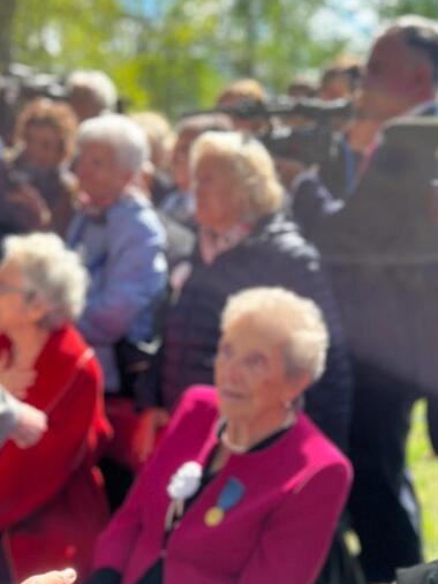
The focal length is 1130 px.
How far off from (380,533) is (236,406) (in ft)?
4.17

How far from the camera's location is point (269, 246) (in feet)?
12.4

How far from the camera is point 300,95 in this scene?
740 cm

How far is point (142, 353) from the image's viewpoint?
425 centimetres

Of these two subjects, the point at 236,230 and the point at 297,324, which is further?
the point at 236,230

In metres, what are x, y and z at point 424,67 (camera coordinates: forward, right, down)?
(3.94, 0.70, -0.77)

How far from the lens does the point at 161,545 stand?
2.97 meters

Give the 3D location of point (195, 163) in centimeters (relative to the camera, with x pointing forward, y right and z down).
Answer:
(395, -8, -44)

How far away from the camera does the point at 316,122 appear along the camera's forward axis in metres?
4.51

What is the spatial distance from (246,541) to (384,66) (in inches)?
74.6

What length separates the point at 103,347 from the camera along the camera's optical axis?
4229 mm

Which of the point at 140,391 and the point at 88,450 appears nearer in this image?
the point at 88,450

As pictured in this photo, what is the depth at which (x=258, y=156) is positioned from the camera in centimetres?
391

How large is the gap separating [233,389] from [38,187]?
2.65m

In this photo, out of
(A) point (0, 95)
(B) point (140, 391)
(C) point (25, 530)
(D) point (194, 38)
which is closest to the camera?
(C) point (25, 530)

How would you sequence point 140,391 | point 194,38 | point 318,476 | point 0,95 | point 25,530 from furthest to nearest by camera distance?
1. point 194,38
2. point 0,95
3. point 140,391
4. point 25,530
5. point 318,476

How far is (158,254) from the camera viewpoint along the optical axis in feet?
14.3

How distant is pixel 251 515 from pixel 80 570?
0.91 m

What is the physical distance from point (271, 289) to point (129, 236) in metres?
1.22

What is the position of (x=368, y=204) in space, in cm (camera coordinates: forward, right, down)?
(386, 50, -29)

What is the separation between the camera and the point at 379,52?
13.0 feet

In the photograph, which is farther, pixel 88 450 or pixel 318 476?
pixel 88 450

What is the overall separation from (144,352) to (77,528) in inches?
37.2
